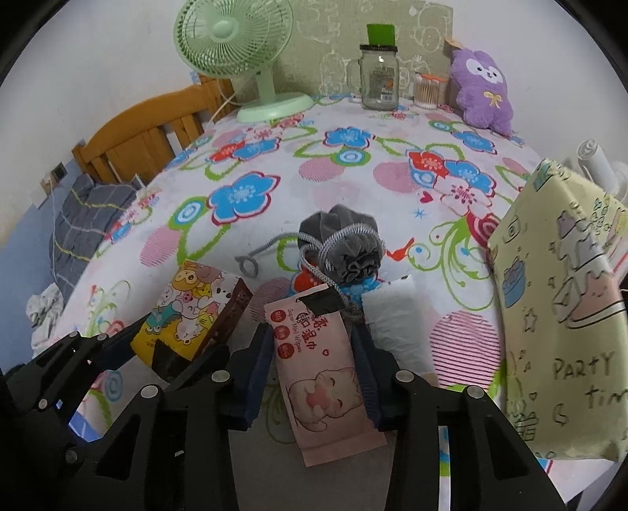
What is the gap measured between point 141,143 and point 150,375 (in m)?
0.866

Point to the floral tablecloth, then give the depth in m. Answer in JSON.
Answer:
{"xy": [275, 220], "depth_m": 0.216}

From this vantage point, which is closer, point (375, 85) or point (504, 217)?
point (504, 217)

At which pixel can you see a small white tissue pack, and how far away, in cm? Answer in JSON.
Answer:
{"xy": [397, 326], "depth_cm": 12.6}

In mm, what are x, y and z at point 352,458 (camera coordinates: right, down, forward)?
(22, 102, 100)

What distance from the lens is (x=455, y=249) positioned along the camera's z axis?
0.565ft

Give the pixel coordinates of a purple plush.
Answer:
[485, 87]

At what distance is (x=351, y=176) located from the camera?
244mm

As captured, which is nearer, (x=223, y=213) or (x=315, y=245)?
(x=315, y=245)

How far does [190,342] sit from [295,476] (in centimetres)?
9.4

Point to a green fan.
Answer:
(243, 43)

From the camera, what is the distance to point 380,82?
333 mm

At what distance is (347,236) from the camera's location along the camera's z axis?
14.4cm

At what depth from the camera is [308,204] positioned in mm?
224

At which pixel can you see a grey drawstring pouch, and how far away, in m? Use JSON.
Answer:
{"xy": [340, 248], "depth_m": 0.144}

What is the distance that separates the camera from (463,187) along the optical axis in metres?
0.219

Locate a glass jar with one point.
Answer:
(380,79)

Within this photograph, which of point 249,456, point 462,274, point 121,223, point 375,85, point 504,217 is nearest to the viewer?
point 249,456

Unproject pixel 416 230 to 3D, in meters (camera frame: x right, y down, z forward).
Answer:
(0.088, -0.033, 0.189)

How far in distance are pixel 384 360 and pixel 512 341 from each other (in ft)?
0.318

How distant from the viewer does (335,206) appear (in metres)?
0.176

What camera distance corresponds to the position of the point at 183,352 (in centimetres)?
10.8

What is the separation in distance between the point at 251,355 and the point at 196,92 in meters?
0.699
